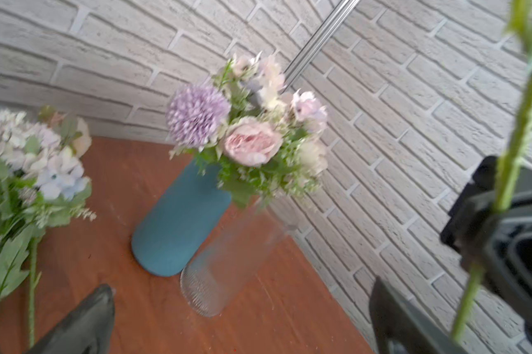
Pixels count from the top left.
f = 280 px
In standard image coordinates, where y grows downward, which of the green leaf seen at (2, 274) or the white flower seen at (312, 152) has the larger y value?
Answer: The green leaf.
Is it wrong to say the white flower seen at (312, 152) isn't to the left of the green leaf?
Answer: No.
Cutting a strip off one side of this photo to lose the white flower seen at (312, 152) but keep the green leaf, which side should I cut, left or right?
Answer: Right.
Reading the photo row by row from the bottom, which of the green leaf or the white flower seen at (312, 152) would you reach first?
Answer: The green leaf.
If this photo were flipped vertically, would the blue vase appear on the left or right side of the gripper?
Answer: Left.
